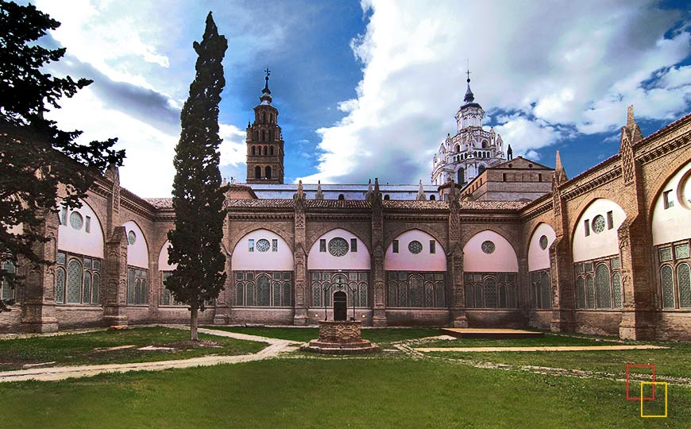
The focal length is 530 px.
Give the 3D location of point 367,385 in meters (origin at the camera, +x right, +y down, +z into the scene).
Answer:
(0.50, 3.93, 12.27)

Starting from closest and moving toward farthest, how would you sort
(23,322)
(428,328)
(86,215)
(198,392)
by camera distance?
(198,392)
(23,322)
(86,215)
(428,328)

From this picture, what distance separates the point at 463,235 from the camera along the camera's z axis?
4016 cm

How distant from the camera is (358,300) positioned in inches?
1556

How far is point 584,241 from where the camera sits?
30906 millimetres

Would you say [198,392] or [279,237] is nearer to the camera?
[198,392]

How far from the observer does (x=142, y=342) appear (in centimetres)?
2344

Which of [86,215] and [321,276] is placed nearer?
[86,215]

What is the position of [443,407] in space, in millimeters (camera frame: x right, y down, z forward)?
(1860, 3652, 10125)

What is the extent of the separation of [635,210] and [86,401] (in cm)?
2423

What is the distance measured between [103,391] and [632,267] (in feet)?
75.1

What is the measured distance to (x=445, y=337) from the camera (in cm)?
2914

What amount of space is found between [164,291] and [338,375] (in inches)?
1142

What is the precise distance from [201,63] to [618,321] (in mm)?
24350

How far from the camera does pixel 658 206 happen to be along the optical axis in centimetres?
2431

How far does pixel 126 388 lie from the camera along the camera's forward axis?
11.4 m

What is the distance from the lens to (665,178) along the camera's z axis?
23.6m

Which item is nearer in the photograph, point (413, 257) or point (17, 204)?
point (17, 204)

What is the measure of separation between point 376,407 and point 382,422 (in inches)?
40.3

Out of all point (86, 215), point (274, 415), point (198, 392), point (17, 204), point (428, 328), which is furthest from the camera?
point (428, 328)

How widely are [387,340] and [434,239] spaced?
15.1 meters

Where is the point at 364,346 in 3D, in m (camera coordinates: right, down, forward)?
(0.74, 5.05, 20.39)

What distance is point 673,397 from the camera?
10758 mm
